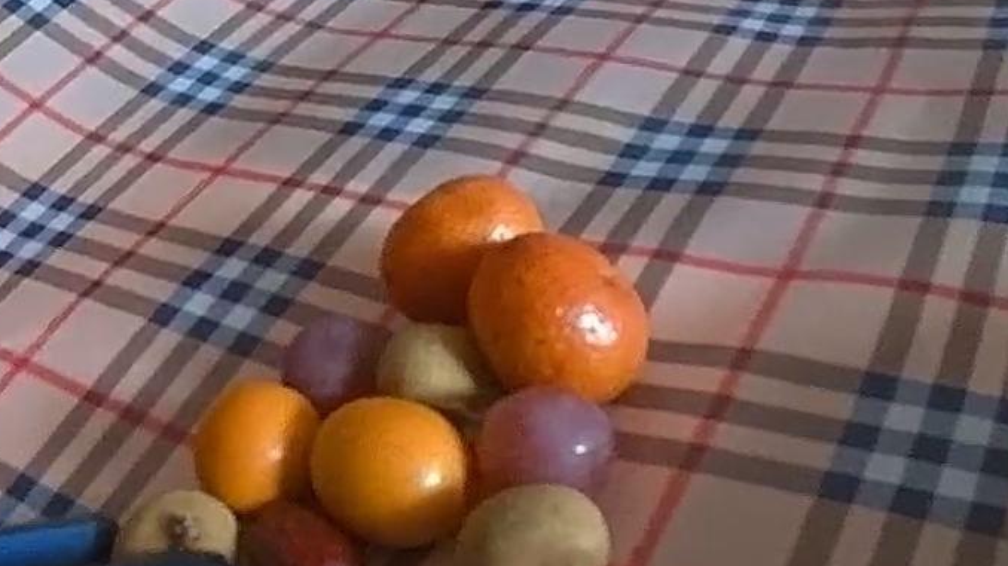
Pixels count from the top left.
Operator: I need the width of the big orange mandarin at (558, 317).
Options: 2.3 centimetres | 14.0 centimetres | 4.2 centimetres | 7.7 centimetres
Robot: 4.2 centimetres
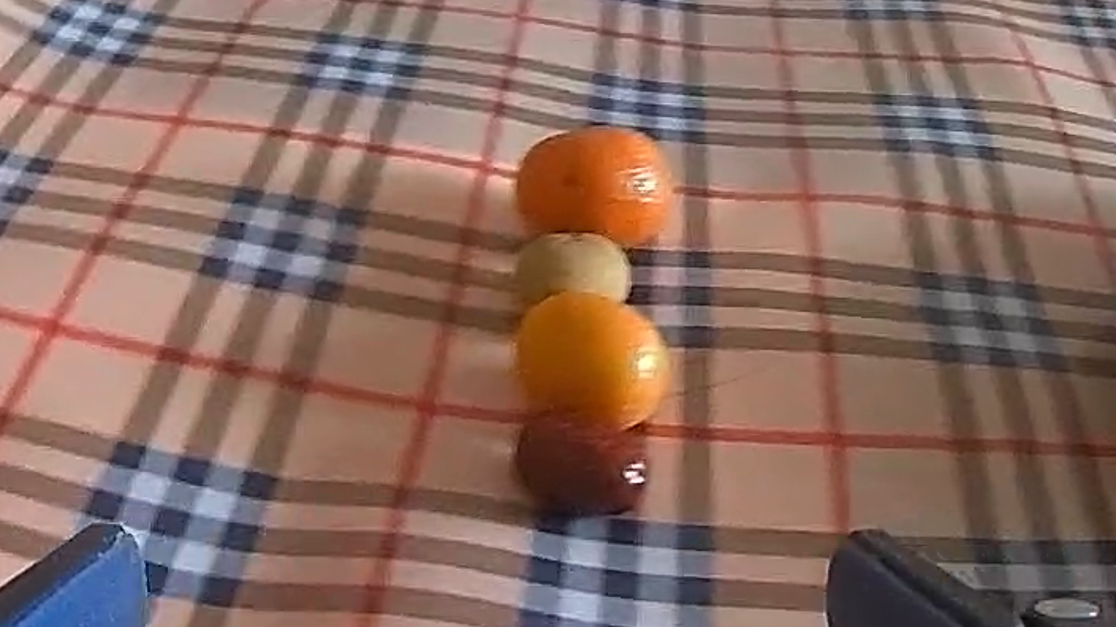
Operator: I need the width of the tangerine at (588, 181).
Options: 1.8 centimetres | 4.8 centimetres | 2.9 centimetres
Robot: 2.9 centimetres
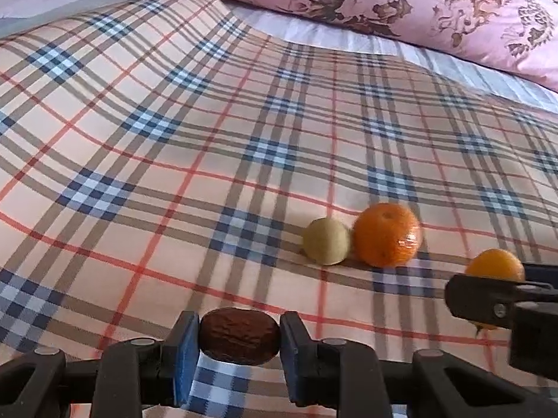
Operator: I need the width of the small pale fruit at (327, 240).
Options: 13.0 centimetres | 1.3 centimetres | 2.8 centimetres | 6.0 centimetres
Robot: 2.8 centimetres
